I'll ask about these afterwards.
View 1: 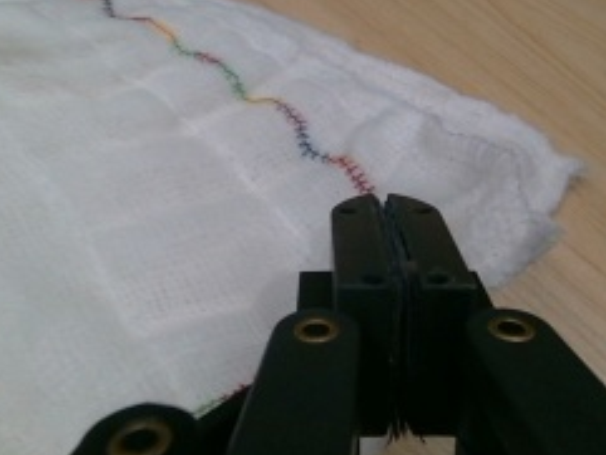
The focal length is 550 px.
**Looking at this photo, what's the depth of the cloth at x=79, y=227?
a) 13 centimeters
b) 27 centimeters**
a)

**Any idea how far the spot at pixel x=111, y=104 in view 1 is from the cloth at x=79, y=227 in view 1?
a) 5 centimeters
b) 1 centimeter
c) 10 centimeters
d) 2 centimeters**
a)

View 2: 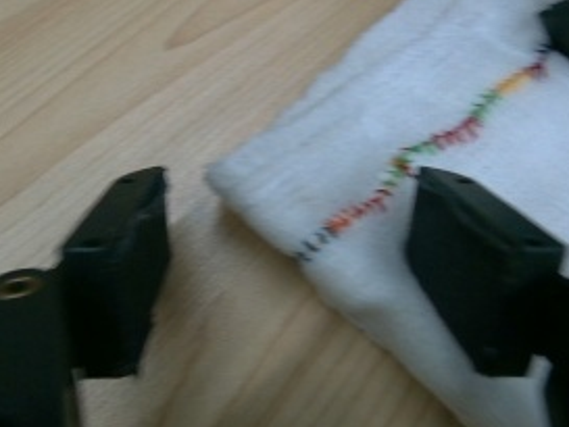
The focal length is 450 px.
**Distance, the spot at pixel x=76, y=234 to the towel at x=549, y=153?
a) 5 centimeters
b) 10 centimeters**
b)

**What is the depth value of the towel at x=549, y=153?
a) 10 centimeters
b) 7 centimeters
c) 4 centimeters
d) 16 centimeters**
a)

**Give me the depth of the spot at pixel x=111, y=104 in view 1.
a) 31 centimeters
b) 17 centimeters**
b)

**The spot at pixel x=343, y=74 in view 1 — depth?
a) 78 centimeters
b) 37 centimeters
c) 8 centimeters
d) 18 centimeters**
d)

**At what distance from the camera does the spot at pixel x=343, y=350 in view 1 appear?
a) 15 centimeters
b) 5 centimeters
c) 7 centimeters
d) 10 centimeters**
c)

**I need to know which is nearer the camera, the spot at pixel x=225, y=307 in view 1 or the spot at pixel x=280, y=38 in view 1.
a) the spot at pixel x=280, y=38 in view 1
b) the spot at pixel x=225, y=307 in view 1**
b)

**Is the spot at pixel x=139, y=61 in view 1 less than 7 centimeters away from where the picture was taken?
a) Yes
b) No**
b)

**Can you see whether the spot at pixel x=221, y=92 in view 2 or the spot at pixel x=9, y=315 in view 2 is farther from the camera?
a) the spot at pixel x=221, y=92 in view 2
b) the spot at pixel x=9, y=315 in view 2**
a)

